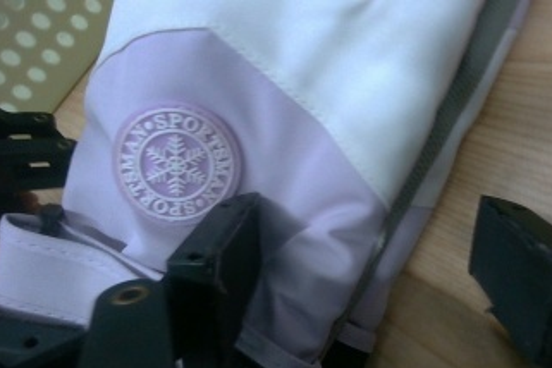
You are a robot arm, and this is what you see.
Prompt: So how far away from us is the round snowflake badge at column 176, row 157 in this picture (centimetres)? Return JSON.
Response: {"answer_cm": 9.4}

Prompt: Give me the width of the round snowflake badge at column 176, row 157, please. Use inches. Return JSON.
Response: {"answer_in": 1.2}

